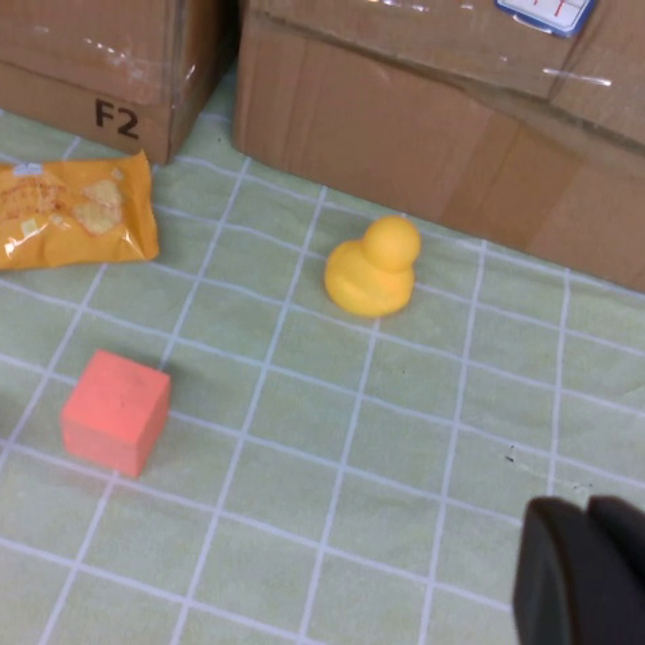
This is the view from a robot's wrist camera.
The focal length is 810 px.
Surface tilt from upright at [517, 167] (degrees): 3°
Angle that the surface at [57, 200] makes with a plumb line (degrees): 81°
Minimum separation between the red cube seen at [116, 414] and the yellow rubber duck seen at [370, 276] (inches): 4.3 inches
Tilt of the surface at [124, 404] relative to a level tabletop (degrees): 3°
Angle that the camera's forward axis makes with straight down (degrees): 37°
